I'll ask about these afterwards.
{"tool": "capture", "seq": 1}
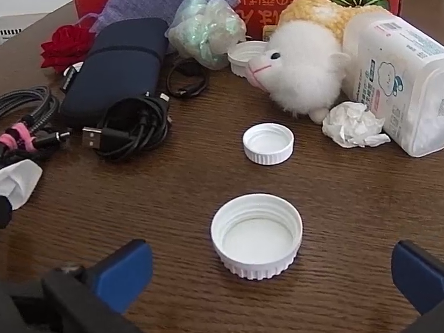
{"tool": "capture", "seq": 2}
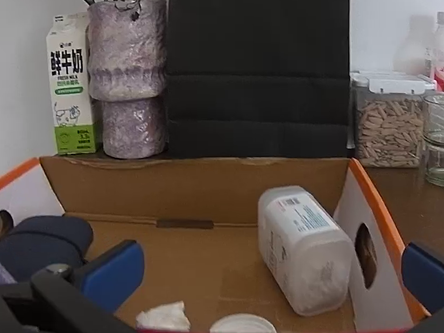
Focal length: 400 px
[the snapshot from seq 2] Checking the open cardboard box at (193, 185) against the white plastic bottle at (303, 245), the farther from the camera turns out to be the open cardboard box.
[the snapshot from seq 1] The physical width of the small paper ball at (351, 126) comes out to 27mm.
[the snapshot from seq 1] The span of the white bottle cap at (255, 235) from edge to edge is 41mm.
